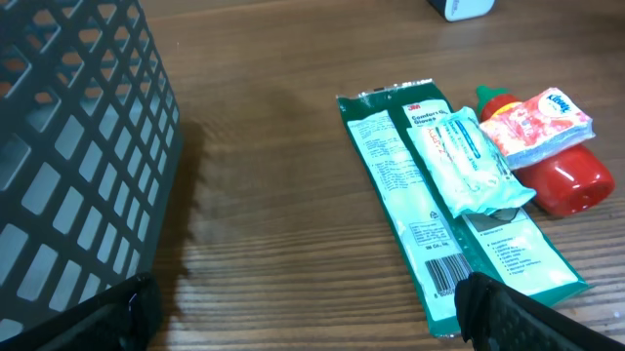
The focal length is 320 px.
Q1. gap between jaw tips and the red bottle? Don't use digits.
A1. Eleven inches

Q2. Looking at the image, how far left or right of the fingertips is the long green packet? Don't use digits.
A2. Six inches to the right

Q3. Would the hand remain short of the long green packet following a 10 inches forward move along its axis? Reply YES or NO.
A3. NO

